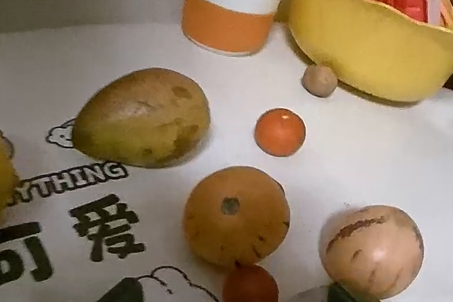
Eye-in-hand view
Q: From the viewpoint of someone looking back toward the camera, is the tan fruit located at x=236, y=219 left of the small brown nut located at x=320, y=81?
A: no
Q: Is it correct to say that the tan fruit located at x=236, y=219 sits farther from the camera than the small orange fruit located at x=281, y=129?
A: no
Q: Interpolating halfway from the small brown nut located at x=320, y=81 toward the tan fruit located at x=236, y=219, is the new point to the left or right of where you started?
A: left
